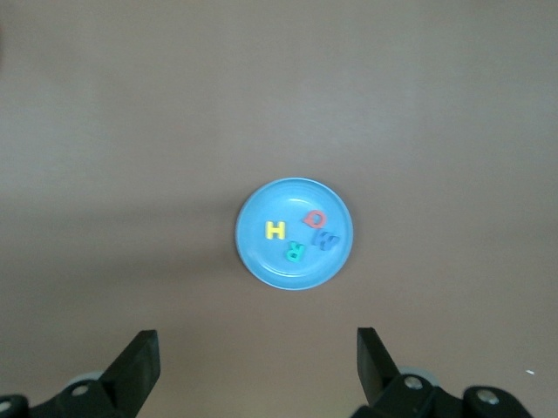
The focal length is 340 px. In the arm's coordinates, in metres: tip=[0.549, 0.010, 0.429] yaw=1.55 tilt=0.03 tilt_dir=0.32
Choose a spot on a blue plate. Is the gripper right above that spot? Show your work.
Blue plate: pixel (261, 261)
Spot straight below the gripper: (269, 208)
Gap right in the picture ≈ -0.016 m
Gap up in the picture ≈ -0.094 m
Picture right, in the arm's axes = (cos(yaw), sin(yaw)) = (cos(1.55), sin(1.55)) = (0.021, 1.000)
Picture up, in the arm's axes = (-sin(yaw), cos(yaw)) = (-1.000, 0.021)
Move = gap right × picture right + gap up × picture up = -0.016 × (0.021, 1.000) + (-0.094) × (-1.000, 0.021) = (0.094, -0.018) m
New position = tip + move = (0.549, 0.010) + (0.094, -0.018) = (0.643, -0.008) m
Length of the move = √(0.094² + (-0.018)²) = 0.096 m
Lined up (within 0.02 m)? 0.096 ≥ 0.02, so no
